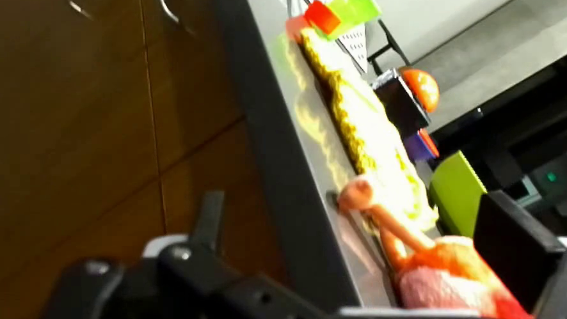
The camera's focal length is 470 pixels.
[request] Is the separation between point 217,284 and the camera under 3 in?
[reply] No.
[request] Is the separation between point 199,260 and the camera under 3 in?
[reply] No.
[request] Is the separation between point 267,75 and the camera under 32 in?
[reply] Yes.
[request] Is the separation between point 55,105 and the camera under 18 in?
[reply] No.
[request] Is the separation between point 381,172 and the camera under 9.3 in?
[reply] No.
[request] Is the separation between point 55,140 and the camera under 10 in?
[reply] No.
